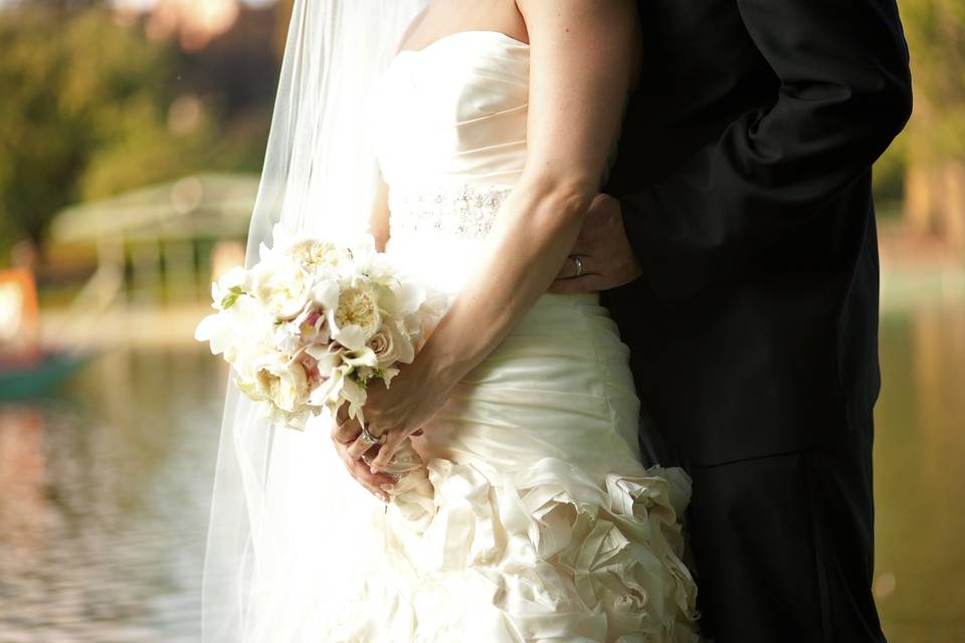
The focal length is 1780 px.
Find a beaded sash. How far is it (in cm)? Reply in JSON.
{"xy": [445, 211], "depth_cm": 190.4}
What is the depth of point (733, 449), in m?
1.875
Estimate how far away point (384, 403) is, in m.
1.781
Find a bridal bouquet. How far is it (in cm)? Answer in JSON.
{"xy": [316, 325], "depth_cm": 171.0}
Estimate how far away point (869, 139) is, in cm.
178.2
